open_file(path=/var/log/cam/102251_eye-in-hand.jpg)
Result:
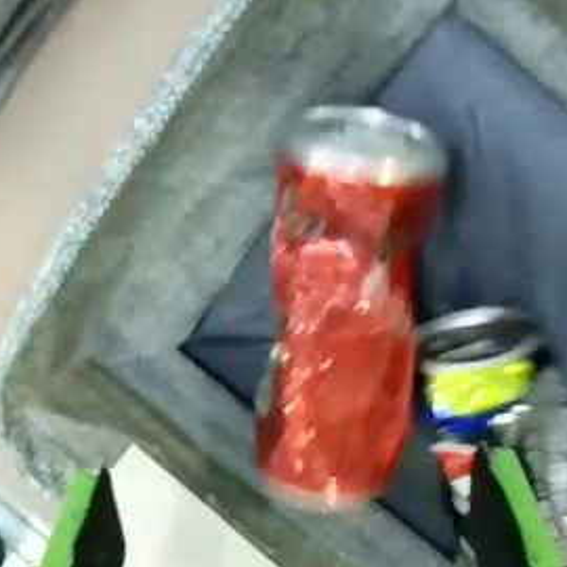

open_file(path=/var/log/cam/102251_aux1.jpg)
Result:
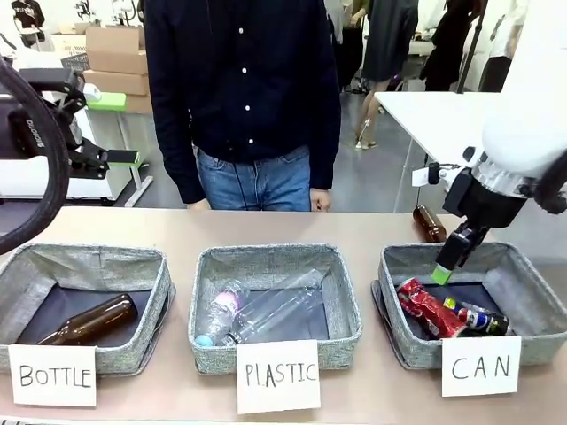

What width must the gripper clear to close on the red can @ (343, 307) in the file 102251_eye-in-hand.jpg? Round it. 4 cm
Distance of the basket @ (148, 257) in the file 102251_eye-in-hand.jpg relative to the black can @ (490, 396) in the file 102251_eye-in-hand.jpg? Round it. 13 cm
